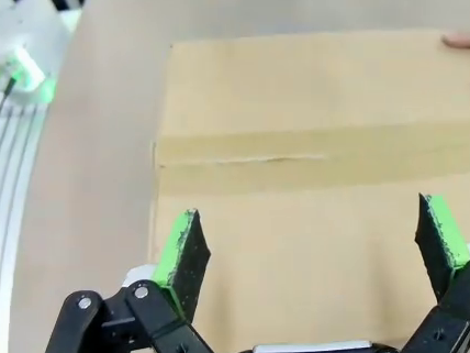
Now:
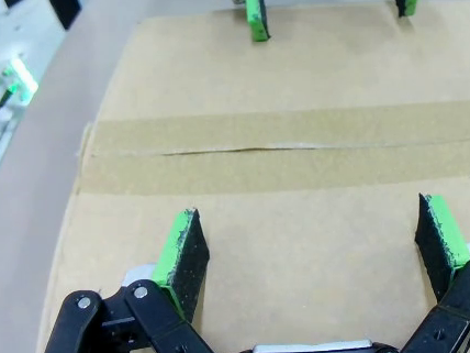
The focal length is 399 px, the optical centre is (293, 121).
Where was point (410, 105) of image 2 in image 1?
[389, 119]
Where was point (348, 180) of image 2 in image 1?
[350, 177]
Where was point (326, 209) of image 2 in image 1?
[337, 197]
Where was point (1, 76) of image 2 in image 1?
[5, 65]
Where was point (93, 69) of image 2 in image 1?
[110, 65]
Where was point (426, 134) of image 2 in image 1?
[400, 142]
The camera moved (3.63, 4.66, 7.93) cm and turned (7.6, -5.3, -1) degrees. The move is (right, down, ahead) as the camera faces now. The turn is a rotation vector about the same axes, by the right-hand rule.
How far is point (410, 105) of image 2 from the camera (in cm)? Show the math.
In image 1: (389, 119)
Lens distortion: small
With the camera's turn undone = (389, 119) rotated by (-7.6, 5.3, 1) degrees = (430, 175)
Shift in y = 175 - 105 = 70 px
Pixels from centre = 175 - 121 = 54 px
Depth = (focal length * move down - pixels from centre * move ahead) / shift = (399 * 4.66 - 54 * 7.93) / 70 = (1859.34 - 428.22) / 70 = 1431.12 / 70 = 20.4 cm
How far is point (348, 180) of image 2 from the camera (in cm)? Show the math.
In image 1: (350, 177)
Lens distortion: small
With the camera's turn undone = (350, 177) rotated by (-7.6, 5.3, 1) degrees = (389, 235)
Shift in y = 235 - 180 = 55 px
Pixels from centre = 235 - 121 = 114 px
Depth = (focal length * move down - pixels from centre * move ahead) / shift = (399 * 4.66 - 114 * 7.93) / 55 = (1859.34 - 904.02) / 55 = 955.32 / 55 = 17.4 cm
